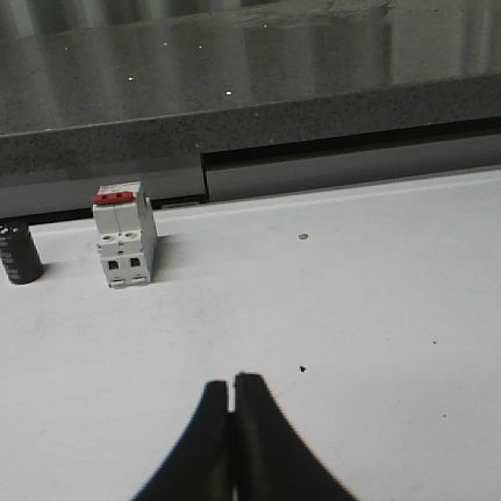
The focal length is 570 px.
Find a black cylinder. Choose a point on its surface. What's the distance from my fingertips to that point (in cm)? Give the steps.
Where the fingertips would meet: pixel (243, 422), depth ≈ 11.7 cm
Black cylinder: pixel (15, 253), depth ≈ 47.5 cm
Forward = object depth − fingertip depth = 47.5 − 11.7 = 35.8 cm
Right of the fingertips ≈ -17.9 cm
Down from the fingertips ≈ -4.1 cm
Straight-line distance = √(forward² + right² + down²) = √(35.8² + (-17.9)² + (-4.1)²) = 40.2 cm
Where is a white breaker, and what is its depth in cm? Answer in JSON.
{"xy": [124, 237], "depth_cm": 44.7}
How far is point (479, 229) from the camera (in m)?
0.473
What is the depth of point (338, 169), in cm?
57.2
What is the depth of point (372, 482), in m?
0.285
